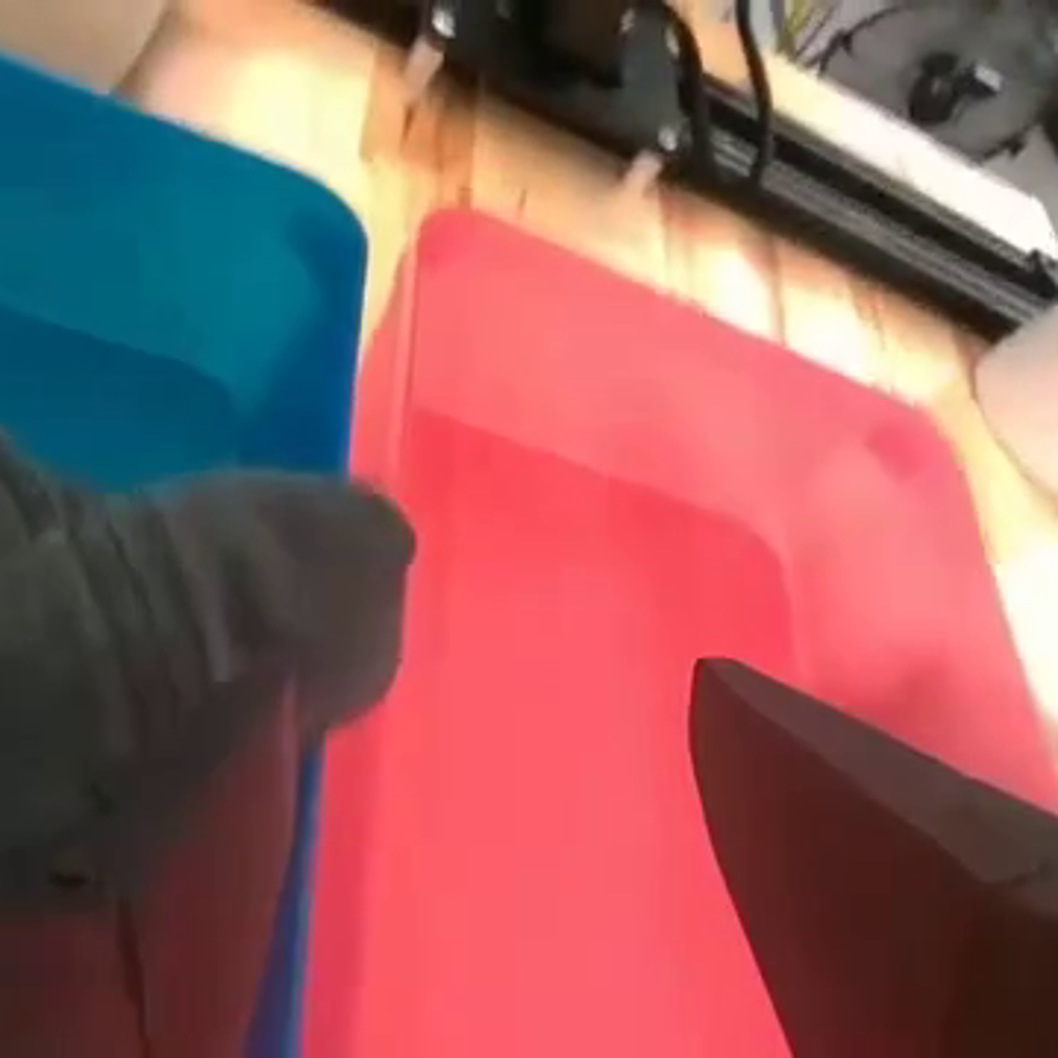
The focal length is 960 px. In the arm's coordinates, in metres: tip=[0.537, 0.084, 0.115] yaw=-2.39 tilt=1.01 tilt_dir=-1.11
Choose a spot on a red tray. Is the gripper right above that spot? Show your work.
Red tray: at (677, 498)
Where the gripper would land: (221, 911)
Gap right in the image ≈ 0.142 m
Gap up in the image ≈ 0.148 m
Image right, in the arm's axes = (cos(yaw), sin(yaw)) = (cos(-2.39), sin(-2.39)) = (-0.731, -0.683)
Image up, in the arm's axes = (-sin(yaw), cos(yaw)) = (0.683, -0.731)
Move = gap right × image right + gap up × image up = 0.142 × (-0.731, -0.683) + 0.148 × (0.683, -0.731) = (-0.003, -0.205) m
Goal = tip + move = (0.537, 0.084) + (-0.003, -0.205) = (0.534, -0.121) m
Distance to move = √((-0.003)² + (-0.205)²) = 0.205 m
Lined up (within 0.02 m)? 0.205 ≥ 0.02, so no
